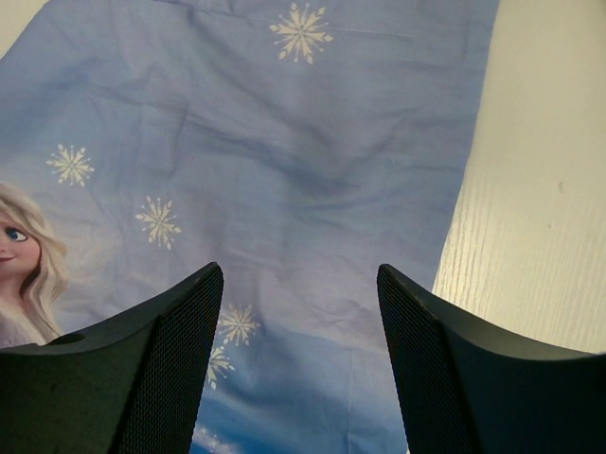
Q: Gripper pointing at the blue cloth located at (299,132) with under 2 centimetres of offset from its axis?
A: nope
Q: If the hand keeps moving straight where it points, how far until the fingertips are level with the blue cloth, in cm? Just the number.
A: 14.0
